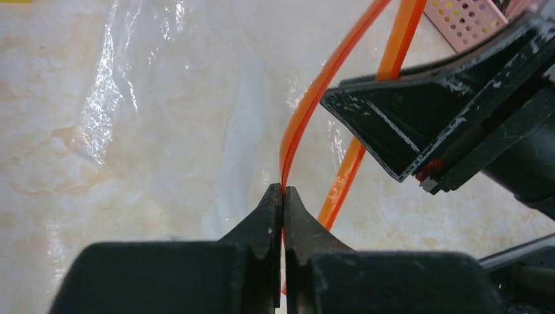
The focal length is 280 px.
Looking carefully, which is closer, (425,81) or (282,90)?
(425,81)

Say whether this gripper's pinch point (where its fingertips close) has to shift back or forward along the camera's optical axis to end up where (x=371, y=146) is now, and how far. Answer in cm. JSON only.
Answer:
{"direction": "forward", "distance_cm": 3.6}

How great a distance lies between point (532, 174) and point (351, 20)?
335 mm

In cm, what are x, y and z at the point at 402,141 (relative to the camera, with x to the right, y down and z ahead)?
(7.3, -0.9, 17.2)

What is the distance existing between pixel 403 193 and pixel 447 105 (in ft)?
0.849

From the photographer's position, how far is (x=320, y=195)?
13.70 inches

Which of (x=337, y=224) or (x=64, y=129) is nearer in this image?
(x=64, y=129)

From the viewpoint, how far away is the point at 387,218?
1.215 ft

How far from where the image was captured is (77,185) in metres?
0.275

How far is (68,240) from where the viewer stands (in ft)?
0.871

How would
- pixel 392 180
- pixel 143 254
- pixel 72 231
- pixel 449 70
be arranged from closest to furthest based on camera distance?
pixel 143 254 < pixel 449 70 < pixel 72 231 < pixel 392 180

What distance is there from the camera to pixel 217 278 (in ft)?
0.104

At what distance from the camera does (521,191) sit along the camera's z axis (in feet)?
0.498

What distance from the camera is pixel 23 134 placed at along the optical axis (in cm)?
26.9

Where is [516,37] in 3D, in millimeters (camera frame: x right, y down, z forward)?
(100, -51, 119)

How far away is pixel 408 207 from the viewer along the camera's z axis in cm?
38.3

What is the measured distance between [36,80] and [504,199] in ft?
2.063

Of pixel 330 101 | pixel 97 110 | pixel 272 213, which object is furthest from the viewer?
pixel 97 110

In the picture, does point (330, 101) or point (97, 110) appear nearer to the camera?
point (330, 101)

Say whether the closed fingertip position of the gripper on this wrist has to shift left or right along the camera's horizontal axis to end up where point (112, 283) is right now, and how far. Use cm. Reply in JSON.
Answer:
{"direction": "left", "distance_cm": 1.9}

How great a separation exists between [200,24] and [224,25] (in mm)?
29

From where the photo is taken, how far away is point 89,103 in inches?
11.40

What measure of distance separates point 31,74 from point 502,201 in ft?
2.069

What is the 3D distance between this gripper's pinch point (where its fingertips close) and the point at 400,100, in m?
0.087

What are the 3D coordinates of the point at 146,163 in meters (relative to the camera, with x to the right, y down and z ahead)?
(-0.142, 0.006, 0.296)

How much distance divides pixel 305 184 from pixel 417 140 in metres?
0.191

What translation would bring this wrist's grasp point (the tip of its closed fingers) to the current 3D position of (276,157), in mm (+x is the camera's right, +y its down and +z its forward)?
(-7, -18, 190)
